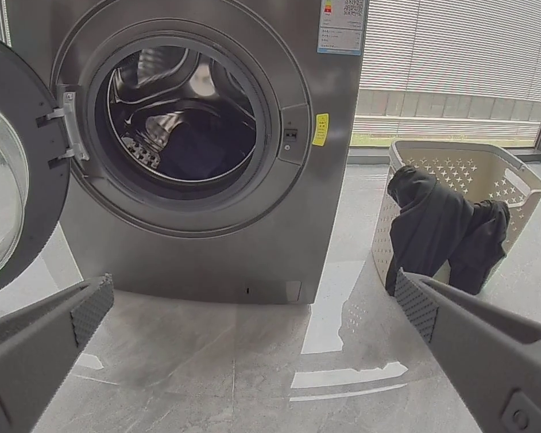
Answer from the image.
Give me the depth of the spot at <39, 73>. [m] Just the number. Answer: 0.377
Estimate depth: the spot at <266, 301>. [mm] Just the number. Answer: 746
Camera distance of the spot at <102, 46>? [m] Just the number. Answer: 0.362
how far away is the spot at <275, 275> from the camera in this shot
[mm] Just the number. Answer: 681
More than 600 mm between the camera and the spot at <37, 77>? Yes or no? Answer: no
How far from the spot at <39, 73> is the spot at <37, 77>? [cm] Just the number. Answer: 4.7
